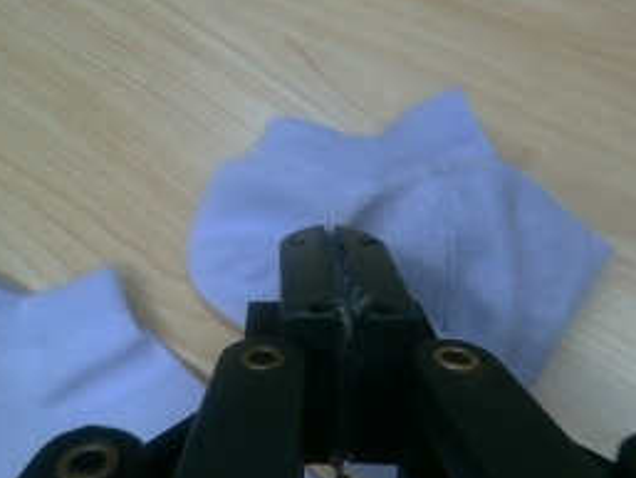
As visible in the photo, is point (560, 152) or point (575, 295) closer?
point (575, 295)

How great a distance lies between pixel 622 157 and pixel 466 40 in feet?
0.216

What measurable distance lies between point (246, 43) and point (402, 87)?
0.210 feet

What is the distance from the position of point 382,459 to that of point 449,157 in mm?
113

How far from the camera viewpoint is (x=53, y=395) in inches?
6.15

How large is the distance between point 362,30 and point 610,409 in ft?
0.488

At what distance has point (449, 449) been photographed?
0.061 m

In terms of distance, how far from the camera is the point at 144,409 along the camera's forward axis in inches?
6.05

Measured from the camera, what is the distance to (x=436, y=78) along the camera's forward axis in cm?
19.3

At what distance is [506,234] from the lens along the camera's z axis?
5.91 inches

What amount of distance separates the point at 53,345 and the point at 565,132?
0.175 m

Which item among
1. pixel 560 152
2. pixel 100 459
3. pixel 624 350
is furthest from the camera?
pixel 560 152

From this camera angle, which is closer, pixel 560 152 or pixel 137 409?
pixel 137 409

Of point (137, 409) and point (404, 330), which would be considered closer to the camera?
point (404, 330)

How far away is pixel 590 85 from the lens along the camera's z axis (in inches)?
7.30

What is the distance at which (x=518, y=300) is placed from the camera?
14.6cm

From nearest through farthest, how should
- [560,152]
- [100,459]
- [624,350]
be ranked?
[100,459]
[624,350]
[560,152]

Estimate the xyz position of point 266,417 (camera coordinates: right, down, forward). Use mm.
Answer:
(-6, 20, 60)

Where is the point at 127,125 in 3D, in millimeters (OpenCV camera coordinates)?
(-73, -43, 200)

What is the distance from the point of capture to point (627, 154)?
6.87 inches

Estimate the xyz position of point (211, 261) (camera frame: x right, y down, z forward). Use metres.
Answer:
(-0.035, 0.007, 0.171)

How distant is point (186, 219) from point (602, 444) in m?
0.138

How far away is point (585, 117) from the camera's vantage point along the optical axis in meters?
0.181
